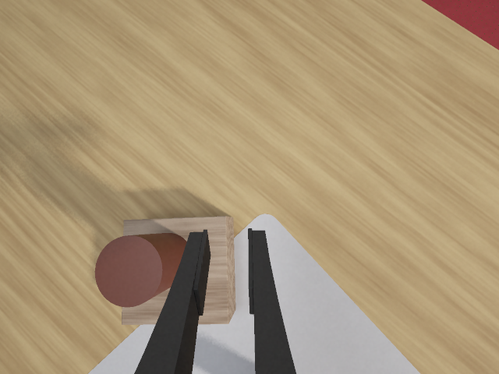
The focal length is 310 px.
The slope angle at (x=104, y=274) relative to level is 0 degrees.
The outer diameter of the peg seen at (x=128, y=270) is 1.4 inches.
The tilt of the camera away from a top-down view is 9 degrees.
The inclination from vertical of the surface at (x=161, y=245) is 0 degrees.
